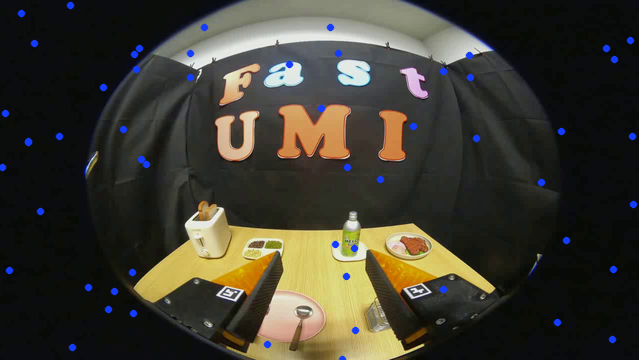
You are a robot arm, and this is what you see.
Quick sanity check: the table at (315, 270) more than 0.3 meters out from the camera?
Yes
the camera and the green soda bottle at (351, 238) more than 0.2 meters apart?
Yes
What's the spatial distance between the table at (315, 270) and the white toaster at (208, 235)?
Estimated: 0.394 meters.
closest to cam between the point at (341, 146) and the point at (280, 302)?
That would be the point at (280, 302).
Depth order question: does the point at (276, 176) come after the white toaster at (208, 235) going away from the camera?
Yes
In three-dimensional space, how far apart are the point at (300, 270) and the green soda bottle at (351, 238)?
approx 0.214 meters
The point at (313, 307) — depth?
Close to 0.279 meters.
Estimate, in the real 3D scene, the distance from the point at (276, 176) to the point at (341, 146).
Somewhere around 0.377 meters.
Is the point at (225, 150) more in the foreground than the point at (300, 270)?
No
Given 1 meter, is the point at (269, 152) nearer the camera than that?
Yes
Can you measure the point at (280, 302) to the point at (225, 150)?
approx 0.872 meters
